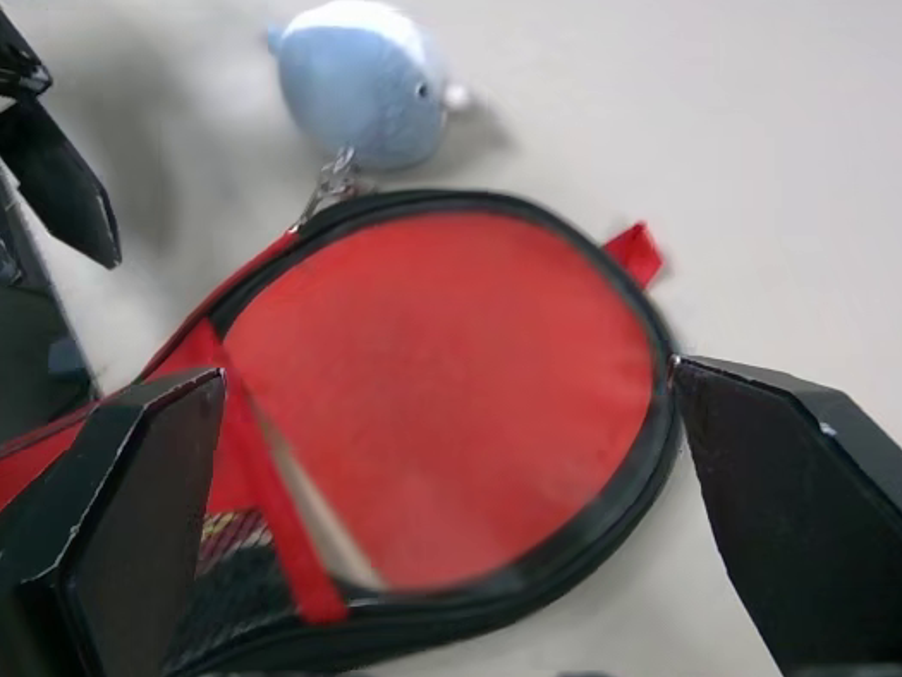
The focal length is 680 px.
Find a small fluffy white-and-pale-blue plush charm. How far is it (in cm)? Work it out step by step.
Pixel: (368, 90)
Edge pixels: (314, 9), (419, 162)
Apparent span = √((419 − 314)² + (162 − 9)²) = 186 px
Physical span ≈ 7.6 cm
Depth = focal length × physical span ÷ apparent span = 680 × 7.6 ÷ 186 = 27.8 cm
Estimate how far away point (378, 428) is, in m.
0.239
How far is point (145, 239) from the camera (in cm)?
30.3
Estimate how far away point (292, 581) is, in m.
0.215
